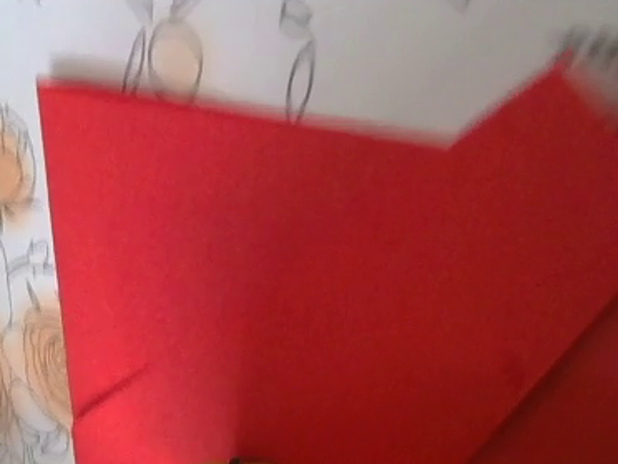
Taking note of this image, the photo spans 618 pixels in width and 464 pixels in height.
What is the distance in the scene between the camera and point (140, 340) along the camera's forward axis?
0.096 m

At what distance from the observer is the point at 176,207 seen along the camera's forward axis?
0.083 m

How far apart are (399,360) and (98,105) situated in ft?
0.171

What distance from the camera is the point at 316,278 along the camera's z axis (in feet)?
0.244

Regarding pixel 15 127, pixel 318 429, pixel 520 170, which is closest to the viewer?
pixel 520 170

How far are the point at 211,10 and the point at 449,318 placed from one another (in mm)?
43

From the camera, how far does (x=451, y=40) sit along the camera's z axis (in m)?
0.060

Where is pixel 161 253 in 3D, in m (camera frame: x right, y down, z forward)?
(-0.020, 0.003, 0.087)

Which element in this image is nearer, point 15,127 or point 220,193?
point 220,193

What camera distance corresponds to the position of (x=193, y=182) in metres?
0.081

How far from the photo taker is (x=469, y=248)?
0.064 m

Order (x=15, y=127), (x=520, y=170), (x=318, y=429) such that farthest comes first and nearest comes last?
(x=15, y=127)
(x=318, y=429)
(x=520, y=170)

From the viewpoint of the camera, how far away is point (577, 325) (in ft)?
0.197

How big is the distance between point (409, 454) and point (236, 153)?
39mm

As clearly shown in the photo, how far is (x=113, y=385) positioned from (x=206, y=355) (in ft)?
0.082

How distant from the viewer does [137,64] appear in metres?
0.083

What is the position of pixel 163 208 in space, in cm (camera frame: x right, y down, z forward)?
(-1.9, -0.3, 8.5)

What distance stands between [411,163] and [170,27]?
3.5 cm

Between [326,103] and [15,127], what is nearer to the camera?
[326,103]

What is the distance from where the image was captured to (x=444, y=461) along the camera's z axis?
0.072m

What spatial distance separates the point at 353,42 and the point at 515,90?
0.016m

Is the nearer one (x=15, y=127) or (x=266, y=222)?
(x=266, y=222)

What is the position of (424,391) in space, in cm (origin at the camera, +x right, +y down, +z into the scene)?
(1.2, 1.7, 7.1)
